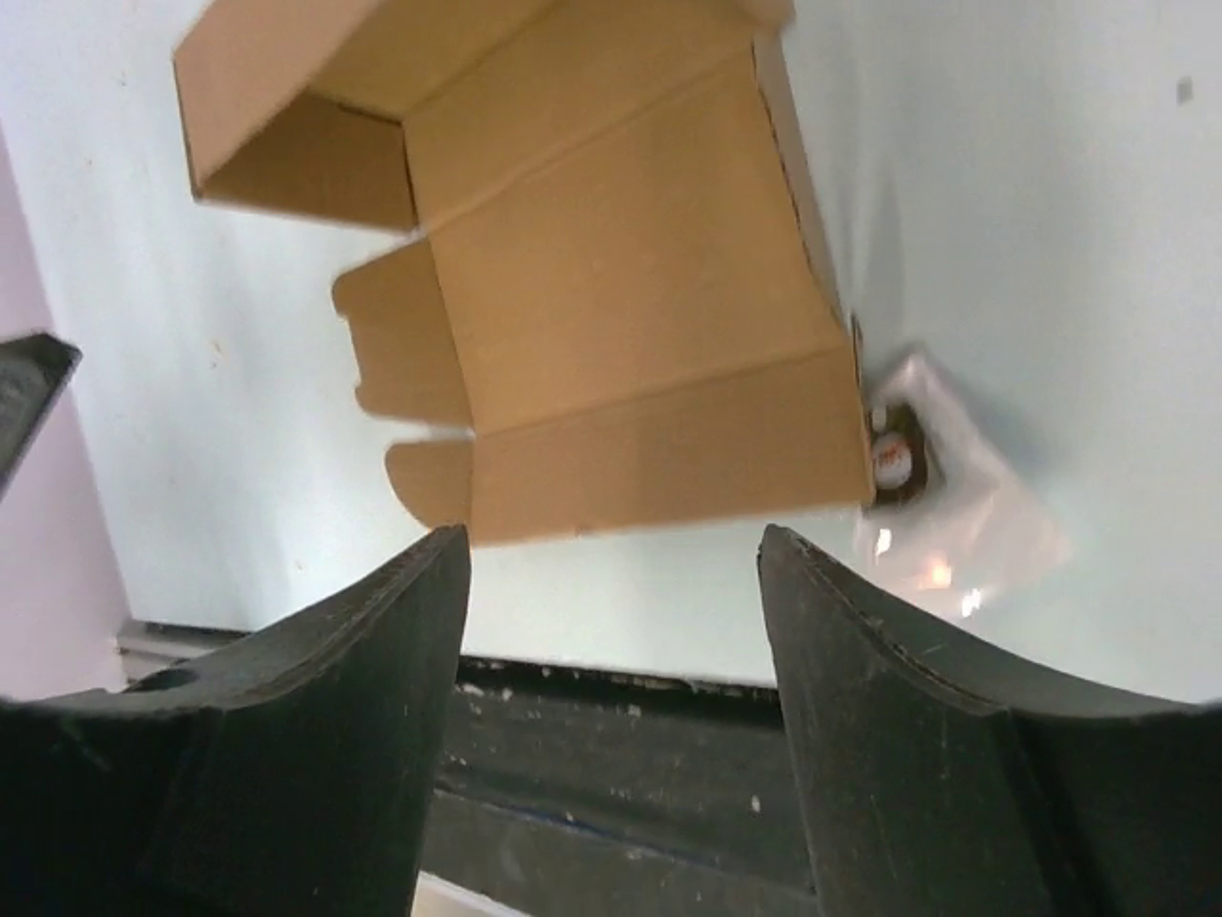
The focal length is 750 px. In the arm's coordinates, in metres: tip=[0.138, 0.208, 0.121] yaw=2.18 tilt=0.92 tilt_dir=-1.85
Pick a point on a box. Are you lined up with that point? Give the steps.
Box: at (608, 300)
Where the gripper would land, going straight down: (831, 440)
Gap right in the picture ≈ -0.090 m
Gap up in the picture ≈ 0.041 m
Picture right, in the arm's axes = (cos(yaw), sin(yaw)) = (cos(2.18), sin(2.18)) = (-0.572, 0.820)
Picture up, in the arm's axes = (-sin(yaw), cos(yaw)) = (-0.820, -0.572)
Move = gap right × picture right + gap up × picture up = -0.090 × (-0.572, 0.820) + 0.041 × (-0.820, -0.572) = (0.018, -0.097) m
New position = tip + move = (0.138, 0.208) + (0.018, -0.097) = (0.156, 0.111) m
Distance to move = √(0.018² + (-0.097)²) = 0.099 m
Lined up (within 0.02 m)? 0.099 ≥ 0.02, so no
